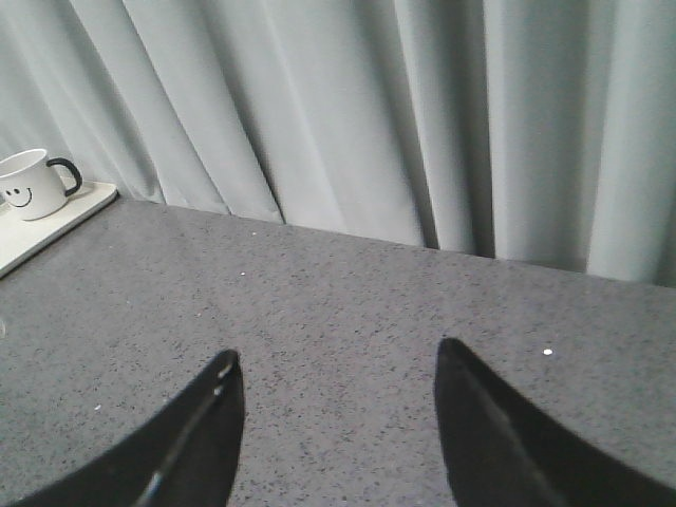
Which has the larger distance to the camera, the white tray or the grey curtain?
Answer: The white tray
